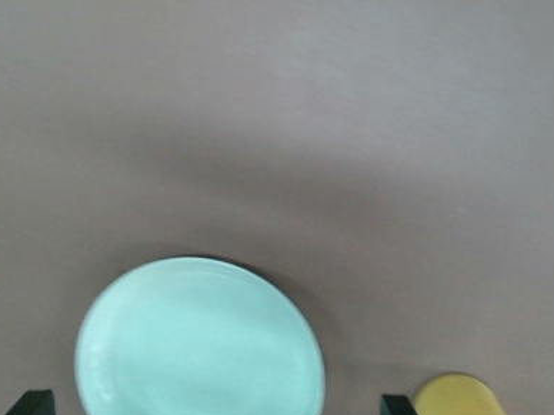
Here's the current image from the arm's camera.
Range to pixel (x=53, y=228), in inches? about 18 inches
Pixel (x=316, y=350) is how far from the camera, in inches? about 17 inches
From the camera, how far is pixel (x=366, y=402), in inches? about 18 inches
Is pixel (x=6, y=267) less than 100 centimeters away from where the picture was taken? yes
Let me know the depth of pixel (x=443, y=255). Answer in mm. about 426 millimeters
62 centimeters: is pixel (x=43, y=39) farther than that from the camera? no
